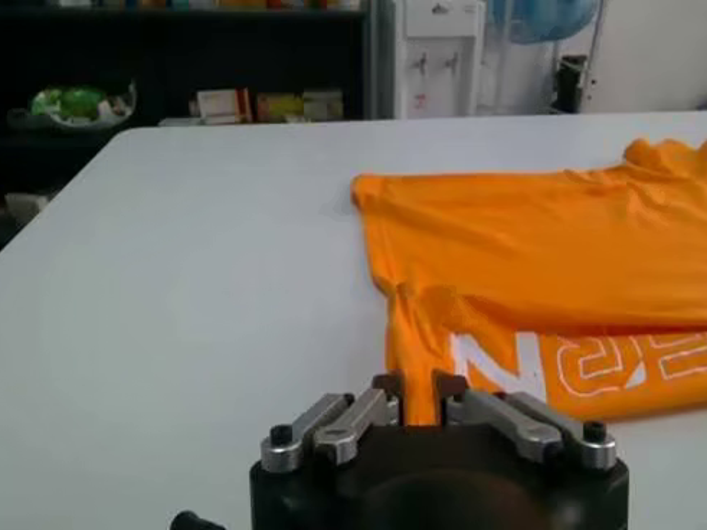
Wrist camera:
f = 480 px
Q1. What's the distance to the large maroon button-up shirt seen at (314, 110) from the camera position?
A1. I don't see any large maroon button-up shirt in this image.

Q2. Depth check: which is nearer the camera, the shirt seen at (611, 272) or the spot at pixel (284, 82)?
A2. The shirt seen at (611, 272).

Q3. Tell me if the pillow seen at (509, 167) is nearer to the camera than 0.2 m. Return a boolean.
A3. I don't see a pillow.

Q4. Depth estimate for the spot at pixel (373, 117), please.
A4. 1.8 m.

